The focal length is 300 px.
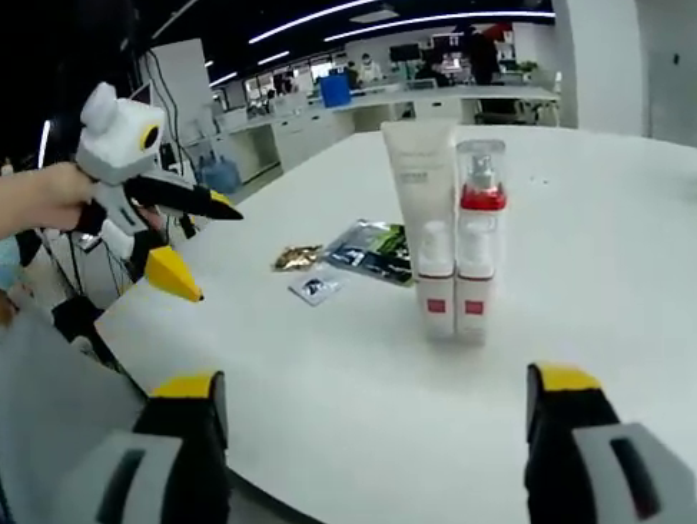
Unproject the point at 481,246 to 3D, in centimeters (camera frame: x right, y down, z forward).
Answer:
(9.3, -1.0, 19.6)

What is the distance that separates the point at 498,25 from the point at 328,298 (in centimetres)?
590.0

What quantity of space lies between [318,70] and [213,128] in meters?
2.604

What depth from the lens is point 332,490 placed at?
6.70 inches

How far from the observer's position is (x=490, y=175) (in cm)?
20.1

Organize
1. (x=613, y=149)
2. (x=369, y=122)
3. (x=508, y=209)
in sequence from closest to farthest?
1. (x=508, y=209)
2. (x=613, y=149)
3. (x=369, y=122)

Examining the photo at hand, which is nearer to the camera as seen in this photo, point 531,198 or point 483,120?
point 531,198

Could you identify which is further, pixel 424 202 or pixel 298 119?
pixel 298 119

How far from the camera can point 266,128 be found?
144.79 inches

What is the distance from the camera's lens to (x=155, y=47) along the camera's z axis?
9.550 ft

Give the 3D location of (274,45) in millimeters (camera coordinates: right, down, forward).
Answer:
(-1547, -4108, 4562)

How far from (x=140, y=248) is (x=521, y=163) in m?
0.700

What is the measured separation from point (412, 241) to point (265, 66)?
6.214 m

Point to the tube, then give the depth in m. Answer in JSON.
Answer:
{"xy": [421, 204], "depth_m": 0.243}

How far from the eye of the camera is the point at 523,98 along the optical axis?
1.756m

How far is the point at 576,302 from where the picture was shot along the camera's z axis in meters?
0.244

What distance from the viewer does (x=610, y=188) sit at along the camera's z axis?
15.75 inches

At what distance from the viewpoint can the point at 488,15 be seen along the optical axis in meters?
3.580

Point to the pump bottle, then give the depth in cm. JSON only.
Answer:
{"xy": [474, 214], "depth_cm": 21.3}
